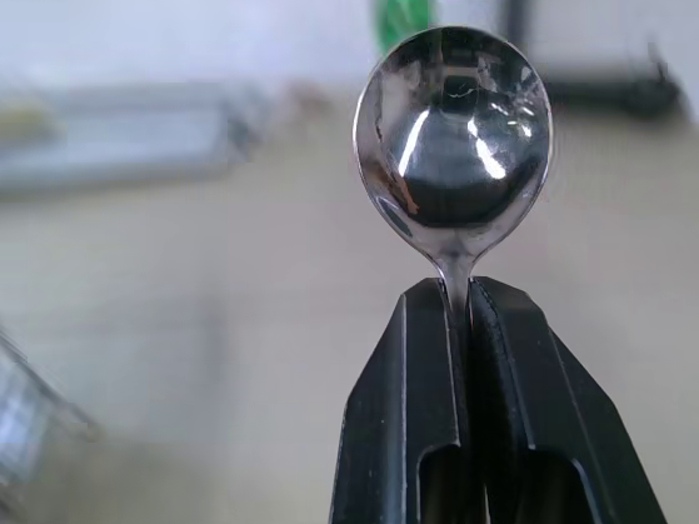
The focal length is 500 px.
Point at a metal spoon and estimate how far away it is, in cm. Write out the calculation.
Pixel: (453, 118)
Opposite edges: (354, 121), (525, 212)
Span in pixels = √((525 - 354)² + (212 - 121)²) = 194 px
True span ≈ 4.2 cm
Depth = focal length · true span / span in pixels = 500 · 4.2 / 194 = 10.8 cm
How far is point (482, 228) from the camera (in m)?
0.105
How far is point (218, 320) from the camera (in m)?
0.299
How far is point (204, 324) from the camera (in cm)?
29.8
